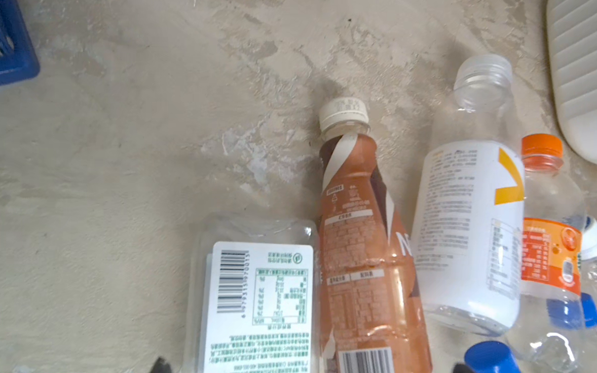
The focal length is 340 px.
### Which object has the greater depth, the surface at (111, 364) or the surface at (134, 75)?
the surface at (134, 75)

### Which object has the greater depth, the brown-labelled bottle at pixel (370, 280) or the surface at (560, 21)?
the surface at (560, 21)

### Which object has the greater depth, the surface at (293, 108) or the white barcode label at pixel (252, 348)?
the surface at (293, 108)

### Which object has the greater depth, the surface at (430, 336) or the surface at (354, 290)?
the surface at (430, 336)

### Is the gap between the camera and the surface at (421, 160) smaller than 200 millimeters? (yes/no)
no

